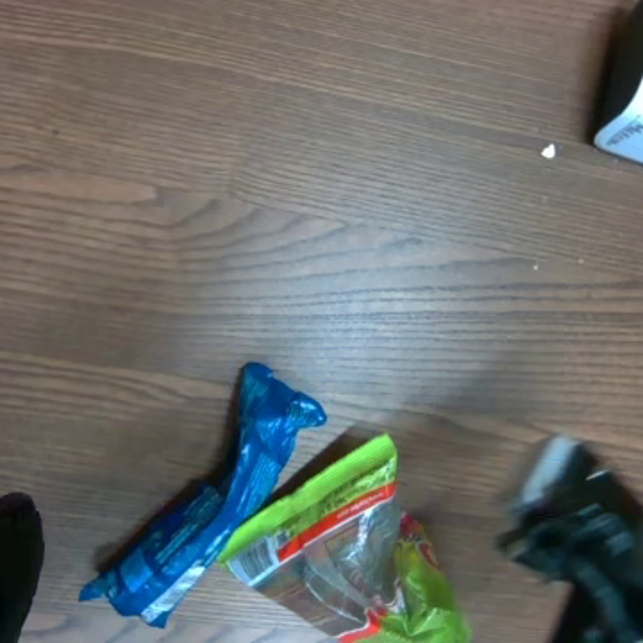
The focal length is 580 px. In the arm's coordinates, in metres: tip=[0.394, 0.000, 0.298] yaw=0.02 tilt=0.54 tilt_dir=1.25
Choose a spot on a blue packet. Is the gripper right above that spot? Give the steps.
Blue packet: at (150, 579)
Where the gripper would land: (253, 397)
Gap right in the picture ≈ -0.059 m
Gap up in the picture ≈ -0.107 m
Picture right, in the arm's axes = (cos(yaw), sin(yaw)) = (cos(0.02), sin(0.02)) = (1.000, 0.020)
Picture up, in the arm's axes = (-sin(yaw), cos(yaw)) = (-0.020, 1.000)
Move = gap right × picture right + gap up × picture up = -0.059 × (1.000, 0.020) + (-0.107) × (-0.020, 1.000) = (-0.057, -0.108) m
Target = tip + move = (0.394, 0.000) + (-0.057, -0.108) = (0.337, -0.108) m
Length of the move = √((-0.057)² + (-0.108)²) = 0.122 m
Lined up (within 0.02 m)? 0.122 ≥ 0.02, so no
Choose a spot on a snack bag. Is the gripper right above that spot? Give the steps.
Snack bag: at (329, 552)
Where the gripper would land: (253, 397)
Gap right in the picture ≈ 0.045 m
Gap up in the picture ≈ -0.090 m
Picture right, in the arm's axes = (cos(yaw), sin(yaw)) = (cos(0.02), sin(0.02)) = (1.000, 0.020)
Picture up, in the arm's axes = (-sin(yaw), cos(yaw)) = (-0.020, 1.000)
Move = gap right × picture right + gap up × picture up = 0.045 × (1.000, 0.020) + (-0.090) × (-0.020, 1.000) = (0.047, -0.089) m
Target = tip + move = (0.394, 0.000) + (0.047, -0.089) = (0.441, -0.089) m
Length of the move = √(0.047² + (-0.089)²) = 0.101 m
Lined up (within 0.02 m)? 0.101 ≥ 0.02, so no
